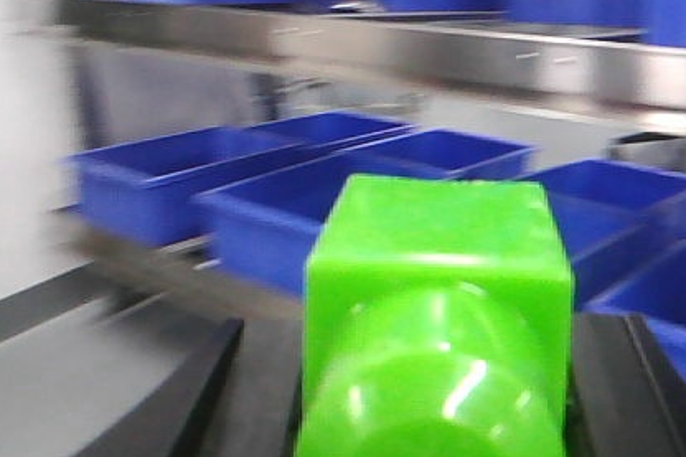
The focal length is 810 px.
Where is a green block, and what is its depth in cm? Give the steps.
Pixel: (437, 340)
Edges: (304, 371), (570, 378)
Apparent span = √((570 − 304)² + (378 − 371)²) = 266 px
Real span ≈ 3.1 cm
Distance from the camera = focal length × real span ÷ apparent span = 810 × 3.1 ÷ 266 = 9.4 cm
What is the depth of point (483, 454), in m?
0.08
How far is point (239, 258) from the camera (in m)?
1.66
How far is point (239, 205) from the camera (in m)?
1.63
